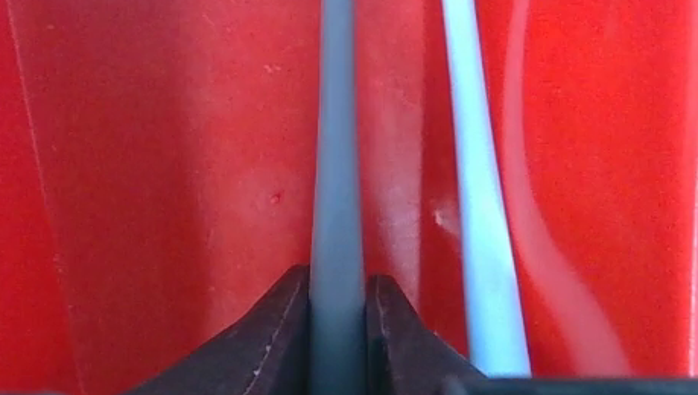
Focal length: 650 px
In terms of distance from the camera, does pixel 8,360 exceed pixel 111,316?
No.
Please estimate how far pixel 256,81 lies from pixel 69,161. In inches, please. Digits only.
1.7
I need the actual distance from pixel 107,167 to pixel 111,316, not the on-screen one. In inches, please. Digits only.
1.3
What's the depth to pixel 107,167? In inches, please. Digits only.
5.6
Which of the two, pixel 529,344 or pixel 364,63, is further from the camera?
pixel 364,63
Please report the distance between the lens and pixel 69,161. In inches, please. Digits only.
5.5
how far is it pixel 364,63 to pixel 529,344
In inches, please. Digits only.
2.7
